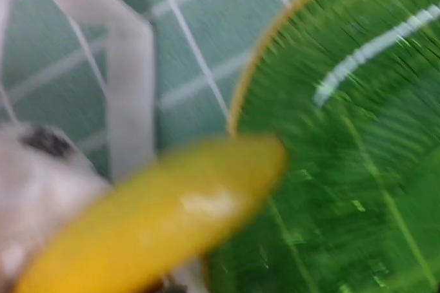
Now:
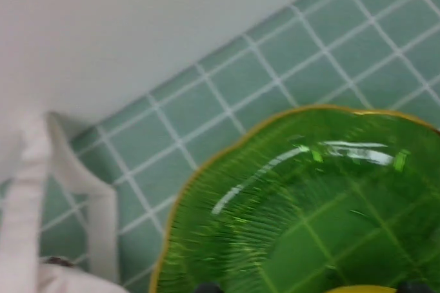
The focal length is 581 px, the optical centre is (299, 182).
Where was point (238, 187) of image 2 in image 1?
[364, 50]
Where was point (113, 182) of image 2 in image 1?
[147, 11]
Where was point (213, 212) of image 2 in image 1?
[318, 93]
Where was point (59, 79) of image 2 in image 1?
out of view
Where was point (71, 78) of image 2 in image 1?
out of view
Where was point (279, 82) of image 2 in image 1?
out of view
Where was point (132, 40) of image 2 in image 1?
out of view
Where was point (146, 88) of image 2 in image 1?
out of view
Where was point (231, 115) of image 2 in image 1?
out of view
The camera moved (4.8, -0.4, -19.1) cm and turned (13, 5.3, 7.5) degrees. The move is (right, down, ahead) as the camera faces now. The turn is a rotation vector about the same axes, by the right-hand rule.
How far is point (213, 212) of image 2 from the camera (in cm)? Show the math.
Same point in image 1: (318, 93)
Lens distortion: small
With the camera's turn undone = (318, 93) rotated by (-13, -5.3, -7.5) degrees = (261, 227)
Parallax in x = 261 − 213 = 48 px
Pixels from centre = 261 − 299 = -38 px
Depth = (focal length × move right − pixels from centre × move ahead) / parallax = (581 × 4.8 − (-38) × (-19.1)) / 48 = (2788.8 − 725.8) / 48 = 2063 / 48 = 43.0 cm
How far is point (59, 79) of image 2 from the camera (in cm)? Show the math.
Same point in image 1: out of view, so can't triangulate
Estimated depth ≈ 41.6 cm
